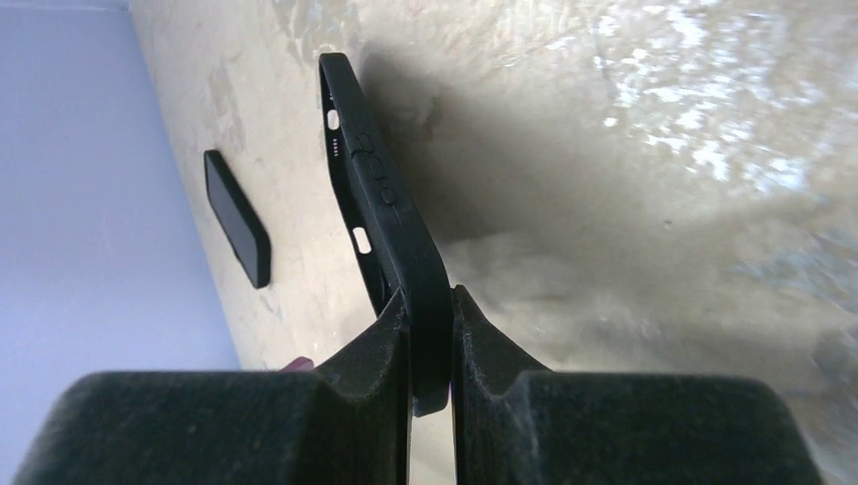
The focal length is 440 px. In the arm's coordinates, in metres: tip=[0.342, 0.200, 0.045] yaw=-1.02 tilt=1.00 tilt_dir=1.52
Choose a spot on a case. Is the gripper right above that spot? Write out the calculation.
Case: pixel (381, 196)
Going straight down, the gripper lands at: (503, 268)
Gap right in the image ≈ 0.001 m
Gap up in the image ≈ 0.038 m
Image right, in the arm's axes = (cos(yaw), sin(yaw)) = (cos(-1.02), sin(-1.02)) = (0.523, -0.852)
Image up, in the arm's axes = (-sin(yaw), cos(yaw)) = (0.852, 0.523)
Move = gap right × image right + gap up × image up = 0.001 × (0.523, -0.852) + 0.038 × (0.852, 0.523) = (0.033, 0.019) m
Target = tip + move = (0.342, 0.200) + (0.033, 0.019) = (0.375, 0.219) m
Distance to move = √(0.033² + 0.019²) = 0.038 m
Lined up (within 0.02 m)? 0.038 ≥ 0.02, so no
